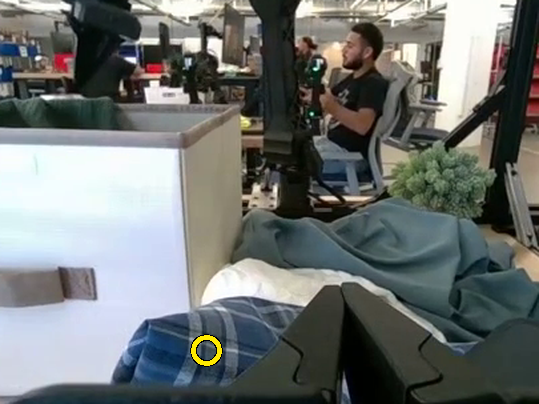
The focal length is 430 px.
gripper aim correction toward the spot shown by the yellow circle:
left 5 cm, down 5 cm
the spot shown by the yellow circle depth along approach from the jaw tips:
6 cm
